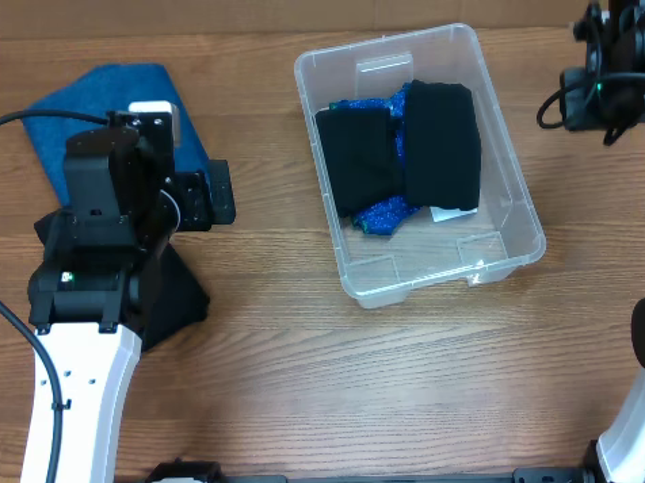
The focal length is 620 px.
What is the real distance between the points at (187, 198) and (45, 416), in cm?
25.9
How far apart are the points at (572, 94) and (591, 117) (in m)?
0.034
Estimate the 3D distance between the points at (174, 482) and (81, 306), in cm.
29.7
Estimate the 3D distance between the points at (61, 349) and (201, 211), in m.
0.222
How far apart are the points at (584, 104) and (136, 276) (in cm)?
51.2
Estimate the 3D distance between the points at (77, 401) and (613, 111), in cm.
58.0
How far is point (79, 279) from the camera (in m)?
0.459
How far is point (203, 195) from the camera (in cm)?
61.7
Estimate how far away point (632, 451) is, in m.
0.622
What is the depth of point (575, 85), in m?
0.701
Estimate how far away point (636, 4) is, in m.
0.591
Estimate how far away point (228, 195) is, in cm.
63.9
